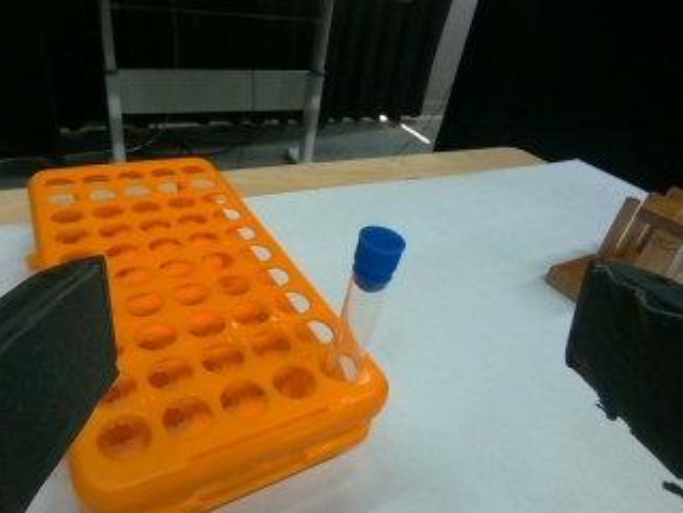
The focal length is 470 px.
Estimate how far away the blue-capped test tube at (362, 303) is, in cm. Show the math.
Real size ≈ 1.4 cm
Opposite edges: (344, 298), (381, 308)
Size in the image = √((381 − 344)² + (308 − 298)²) = 38 px
Distance = focal length × real size / size in the image = 470 × 1.4 / 38 = 17.3 cm
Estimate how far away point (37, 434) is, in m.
0.07
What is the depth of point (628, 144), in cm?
107.3
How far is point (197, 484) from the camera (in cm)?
16.1
